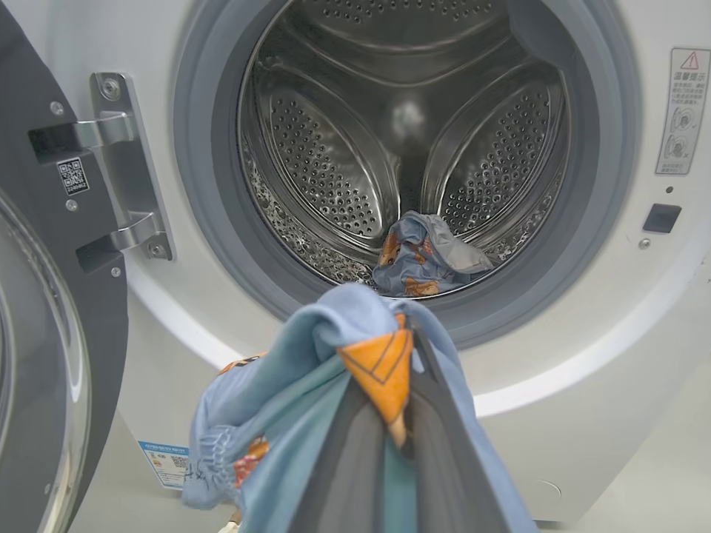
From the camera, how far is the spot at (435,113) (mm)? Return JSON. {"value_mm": 535}
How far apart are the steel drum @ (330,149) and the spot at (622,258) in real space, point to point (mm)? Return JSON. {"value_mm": 453}
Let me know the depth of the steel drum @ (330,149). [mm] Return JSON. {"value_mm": 601}
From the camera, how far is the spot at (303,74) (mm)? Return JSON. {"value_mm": 555}
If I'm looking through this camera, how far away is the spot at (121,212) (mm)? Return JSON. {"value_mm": 292}
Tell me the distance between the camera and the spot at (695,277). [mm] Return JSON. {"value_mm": 246}
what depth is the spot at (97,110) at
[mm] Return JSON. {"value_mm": 259}
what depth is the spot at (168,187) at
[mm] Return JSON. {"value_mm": 286}
